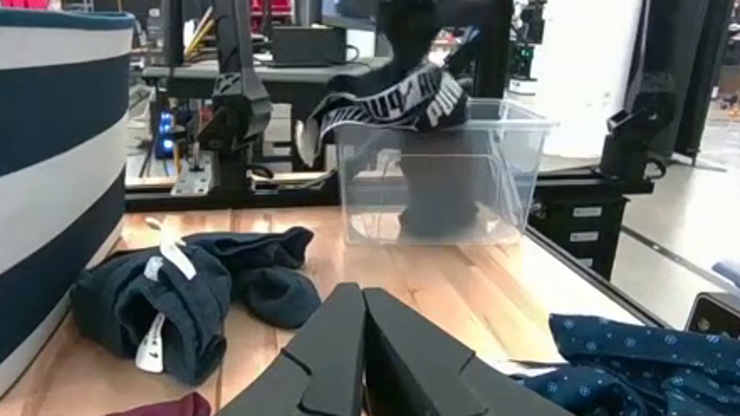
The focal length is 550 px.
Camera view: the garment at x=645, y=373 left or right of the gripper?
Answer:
Right.
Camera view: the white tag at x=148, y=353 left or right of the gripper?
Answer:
Left.
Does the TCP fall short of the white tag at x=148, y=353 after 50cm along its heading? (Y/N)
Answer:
N.
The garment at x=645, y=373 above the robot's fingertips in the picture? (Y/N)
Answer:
N.
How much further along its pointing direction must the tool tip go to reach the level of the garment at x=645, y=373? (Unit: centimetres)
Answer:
20.6cm.
